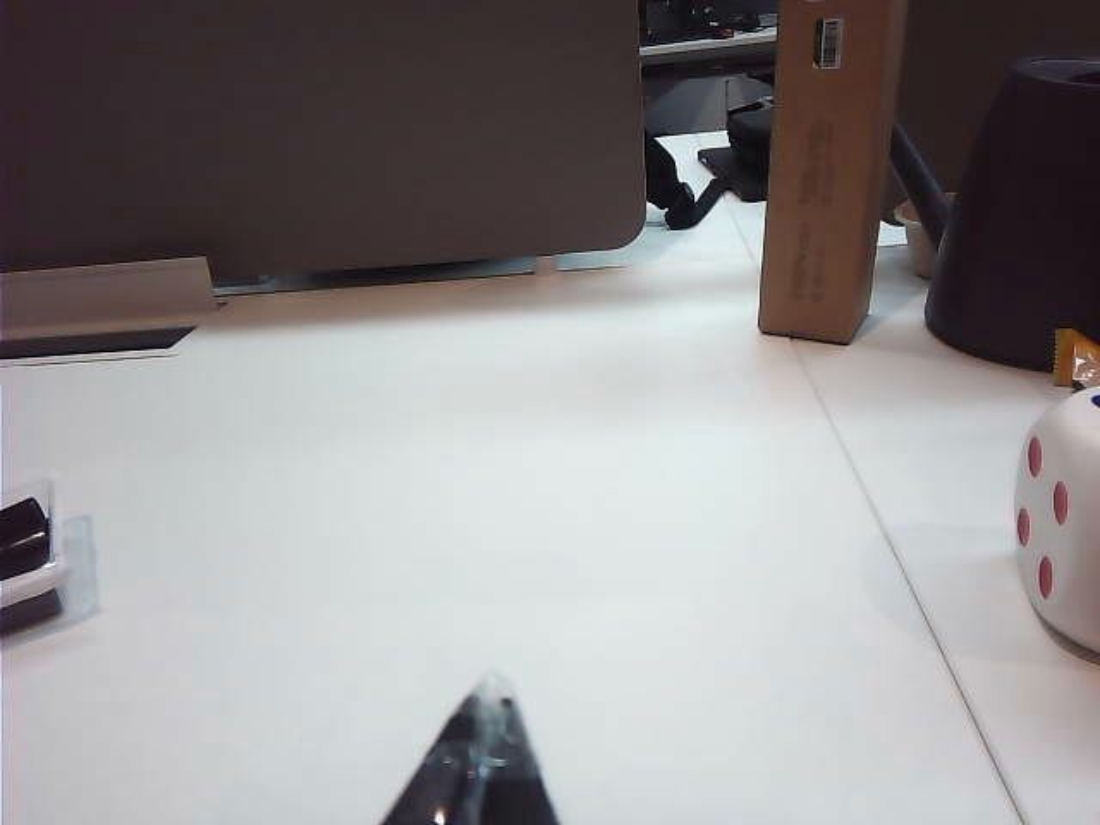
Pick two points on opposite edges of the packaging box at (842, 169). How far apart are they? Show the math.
True size ~ 7.3 cm
Edge pixels: (770, 165), (885, 172)
Size in pixels = sqrt((885 - 770)**2 + (172 - 165)**2) = 115 px
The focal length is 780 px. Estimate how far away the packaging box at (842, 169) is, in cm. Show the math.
Depth = focal length * true size / size in pixels = 780 * 7.3 / 115 = 49.5 cm
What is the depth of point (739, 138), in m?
1.00
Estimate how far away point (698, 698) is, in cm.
29.4
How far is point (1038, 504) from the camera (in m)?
0.31
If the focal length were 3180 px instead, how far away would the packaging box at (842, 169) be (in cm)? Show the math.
Depth = focal length * true size / size in pixels = 3180 * 7.3 / 115 = 201.9 cm
